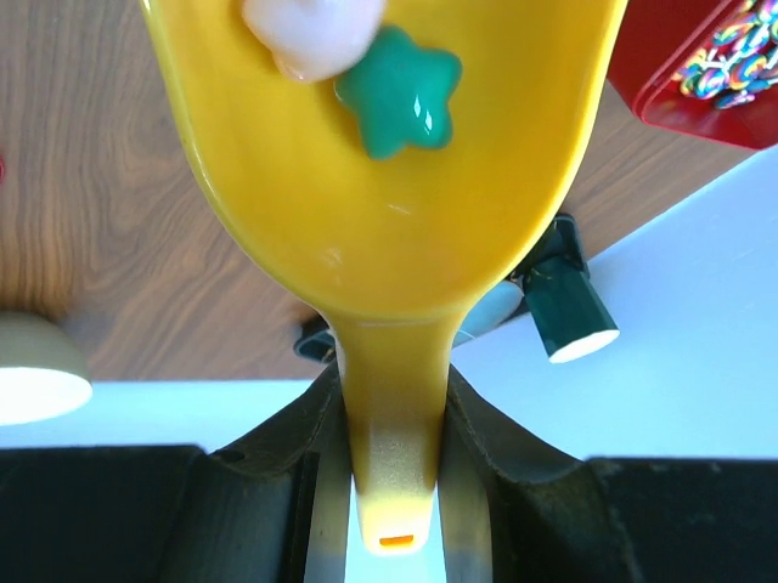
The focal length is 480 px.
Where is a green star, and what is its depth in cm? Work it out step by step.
Location: (398, 90)
Endpoints: (364, 144), (444, 51)
Size in pixels = √((444 − 364)² + (144 − 51)²) = 123 px
Physical size ≈ 1.9 cm
Depth = focal length × physical size ÷ size in pixels = 480 × 1.9 ÷ 123 = 7.4 cm
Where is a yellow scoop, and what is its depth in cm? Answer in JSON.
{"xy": [393, 245], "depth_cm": 8.4}
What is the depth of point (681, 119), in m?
0.34
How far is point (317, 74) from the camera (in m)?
0.07
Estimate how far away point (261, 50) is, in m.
0.07
